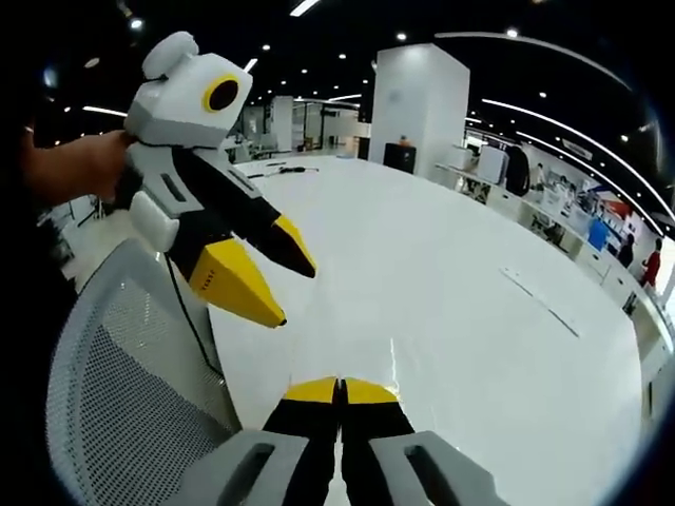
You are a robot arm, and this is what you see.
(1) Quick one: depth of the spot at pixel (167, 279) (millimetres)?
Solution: around 237 millimetres
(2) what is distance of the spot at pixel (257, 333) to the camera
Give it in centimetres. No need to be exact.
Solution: around 27 centimetres
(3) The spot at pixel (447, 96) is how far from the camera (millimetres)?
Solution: around 1752 millimetres
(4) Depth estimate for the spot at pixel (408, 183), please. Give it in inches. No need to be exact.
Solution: around 41 inches
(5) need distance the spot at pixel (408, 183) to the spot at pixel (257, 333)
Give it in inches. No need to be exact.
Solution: around 41 inches
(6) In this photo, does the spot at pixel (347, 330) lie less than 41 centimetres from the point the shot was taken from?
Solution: yes
